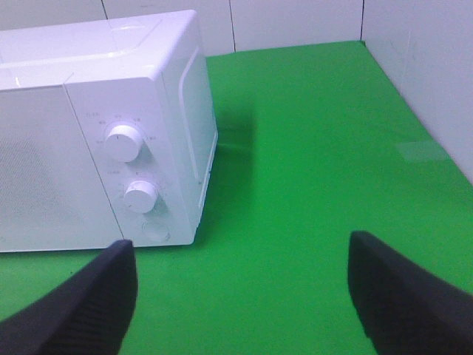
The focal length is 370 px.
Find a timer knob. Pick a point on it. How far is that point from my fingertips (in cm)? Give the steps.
Where the fingertips would meet: at (237, 260), depth ≈ 12.0 cm
Timer knob: at (123, 140), depth ≈ 31.7 cm
Forward = object depth - fingertip depth = 31.7 - 12.0 = 19.7 cm
Right of the fingertips ≈ -9.7 cm
Down from the fingertips ≈ -5.1 cm
Total distance = sqrt(forward^2 + right^2 + down^2) = sqrt(19.7^2 + (-9.7)^2 + (-5.1)^2) = 22.5 cm
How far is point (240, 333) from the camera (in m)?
0.313
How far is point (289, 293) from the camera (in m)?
0.341
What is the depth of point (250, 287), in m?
0.352
